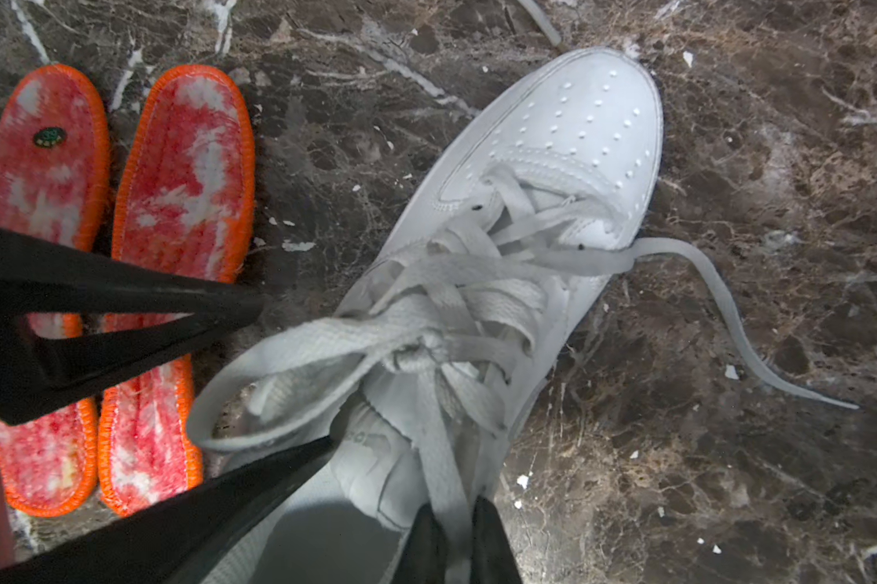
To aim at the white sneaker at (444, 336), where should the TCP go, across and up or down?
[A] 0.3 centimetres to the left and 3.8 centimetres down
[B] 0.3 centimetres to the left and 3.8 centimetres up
[B] 0.3 centimetres to the left and 3.8 centimetres up
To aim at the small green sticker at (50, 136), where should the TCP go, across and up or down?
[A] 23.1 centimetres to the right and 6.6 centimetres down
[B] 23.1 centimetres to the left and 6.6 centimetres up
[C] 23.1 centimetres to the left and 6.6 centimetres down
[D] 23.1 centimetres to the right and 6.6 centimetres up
[B] 23.1 centimetres to the left and 6.6 centimetres up
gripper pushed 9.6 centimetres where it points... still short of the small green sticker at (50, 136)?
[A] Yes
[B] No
[A] Yes
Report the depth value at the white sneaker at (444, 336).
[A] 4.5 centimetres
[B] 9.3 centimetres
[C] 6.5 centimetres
[B] 9.3 centimetres
